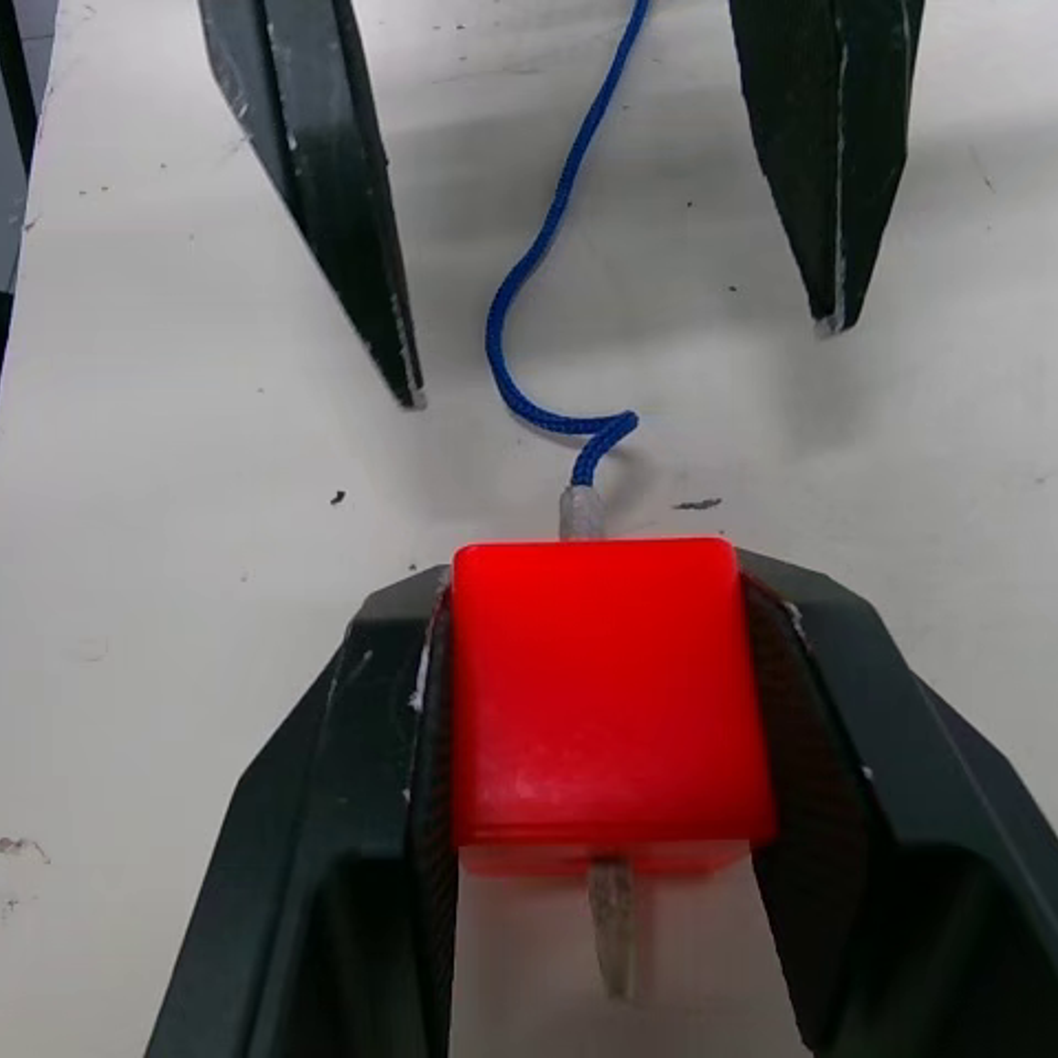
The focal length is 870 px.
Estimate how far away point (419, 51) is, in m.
0.179
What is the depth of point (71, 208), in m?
0.162
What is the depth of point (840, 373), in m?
0.129
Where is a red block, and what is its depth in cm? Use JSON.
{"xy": [607, 726], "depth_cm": 7.7}
